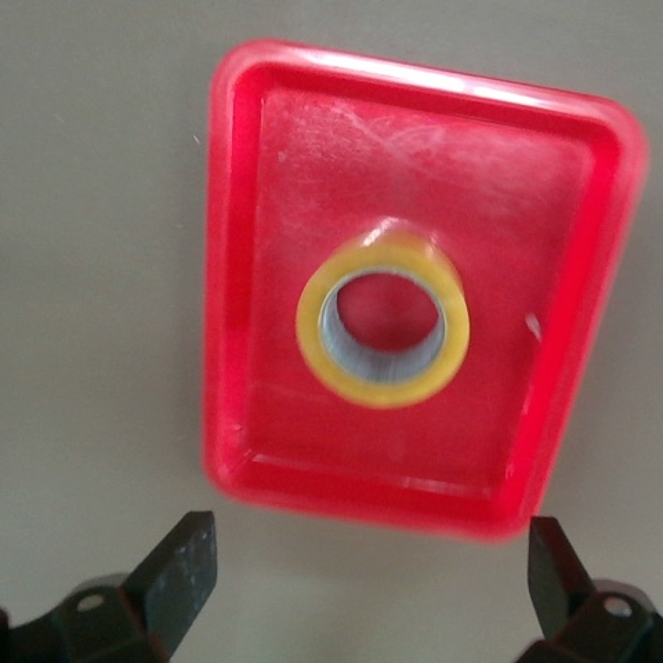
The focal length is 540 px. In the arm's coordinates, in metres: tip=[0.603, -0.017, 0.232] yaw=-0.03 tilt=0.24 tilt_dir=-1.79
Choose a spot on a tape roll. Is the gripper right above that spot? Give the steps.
Tape roll: pixel (376, 379)
Going straight down, the gripper lands at: (409, 301)
Offset right in the picture ~ -0.022 m
Offset up in the picture ~ -0.043 m
Picture right, in the arm's axes = (cos(yaw), sin(yaw)) = (cos(-0.03), sin(-0.03)) = (1.000, -0.030)
Picture up, in the arm's axes = (-sin(yaw), cos(yaw)) = (0.030, 1.000)
Move = offset right * picture right + offset up * picture up = -0.022 * (1.000, -0.030) + (-0.043) * (0.030, 1.000) = (-0.023, -0.042) m
Goal = tip + move = (0.603, -0.017) + (-0.023, -0.042) = (0.580, -0.059) m
Distance to move = sqrt((-0.023)**2 + (-0.042)**2) = 0.048 m
Lined up (within 0.02 m)? 0.048 >= 0.02, so no
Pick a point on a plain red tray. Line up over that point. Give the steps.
Plain red tray: pixel (330, 144)
Going straight down, the gripper lands at: (409, 301)
Offset right in the picture ~ -0.051 m
Offset up in the picture ~ 0.110 m
Picture right, in the arm's axes = (cos(yaw), sin(yaw)) = (cos(-0.03), sin(-0.03)) = (1.000, -0.030)
Picture up, in the arm's axes = (-sin(yaw), cos(yaw)) = (0.030, 1.000)
Move = offset right * picture right + offset up * picture up = -0.051 * (1.000, -0.030) + 0.110 * (0.030, 1.000) = (-0.048, 0.112) m
Goal = tip + move = (0.603, -0.017) + (-0.048, 0.112) = (0.555, 0.095) m
Distance to move = sqrt((-0.048)**2 + 0.112**2) = 0.122 m
Lined up already (within 0.02 m)? 0.122 >= 0.02, so no
